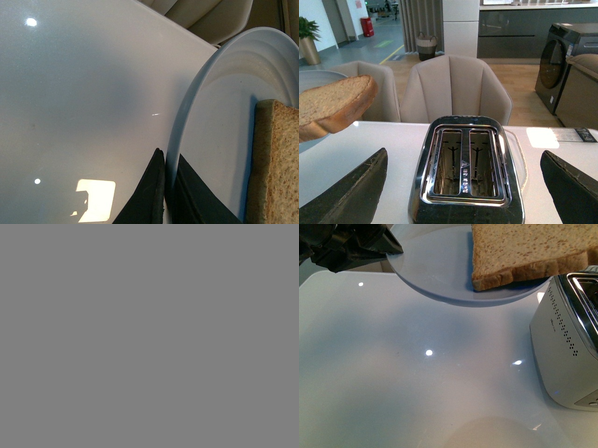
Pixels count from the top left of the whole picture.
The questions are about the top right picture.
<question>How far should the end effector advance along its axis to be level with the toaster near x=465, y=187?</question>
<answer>95 millimeters in the pointing direction.</answer>
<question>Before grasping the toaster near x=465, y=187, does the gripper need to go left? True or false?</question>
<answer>False.</answer>
